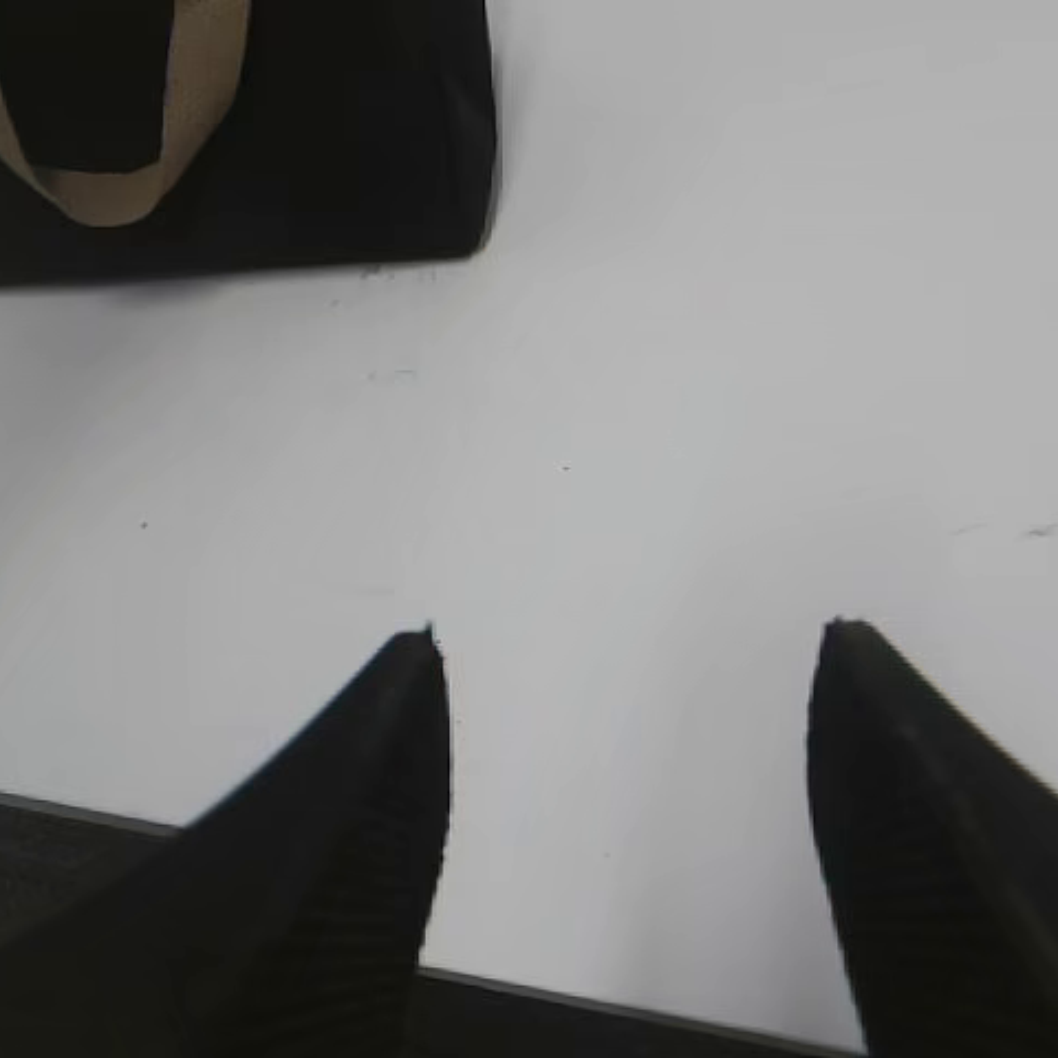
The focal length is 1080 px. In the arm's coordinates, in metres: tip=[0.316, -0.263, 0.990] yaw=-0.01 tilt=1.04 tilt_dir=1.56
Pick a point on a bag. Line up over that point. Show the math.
Bag: pixel (115, 192)
Going straight down, the gripper lands at: (629, 1036)
Offset right in the image: about -0.193 m
Offset up in the image: about 0.287 m
Image right, in the arm's axes = (cos(yaw), sin(yaw)) = (cos(-0.01), sin(-0.01)) = (1.000, -0.010)
Image up, in the arm's axes = (-sin(yaw), cos(yaw)) = (0.010, 1.000)
Move = offset right * image right + offset up * image up = -0.193 * (1.000, -0.010) + 0.287 * (0.010, 1.000) = (-0.190, 0.289) m
New position = tip + move = (0.316, -0.263) + (-0.190, 0.289) = (0.126, 0.026) m
Length of the move = sqrt((-0.190)^2 + 0.289^2) = 0.346 m
Lined up before the move (within 0.02 m)? 0.346 >= 0.02, so no
